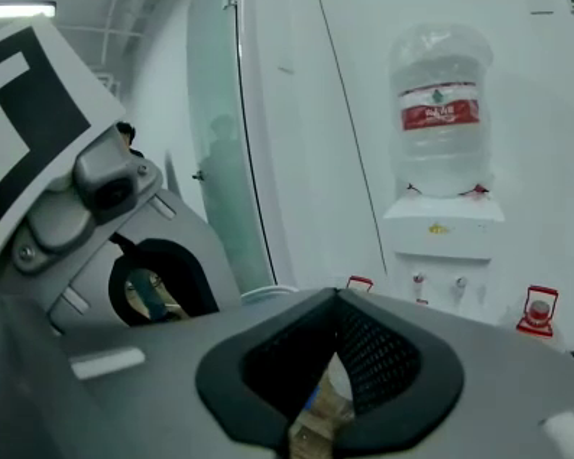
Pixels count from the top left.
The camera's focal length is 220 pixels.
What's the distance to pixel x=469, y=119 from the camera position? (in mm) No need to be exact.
~331 millimeters
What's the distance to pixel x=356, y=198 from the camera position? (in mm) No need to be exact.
~854 millimeters
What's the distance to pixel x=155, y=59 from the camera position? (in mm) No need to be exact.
~1984 millimeters
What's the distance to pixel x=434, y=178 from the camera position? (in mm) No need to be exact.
~440 millimeters
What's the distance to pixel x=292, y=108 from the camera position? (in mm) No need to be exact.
~857 millimeters
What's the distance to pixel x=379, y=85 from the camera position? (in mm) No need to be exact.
~616 millimeters
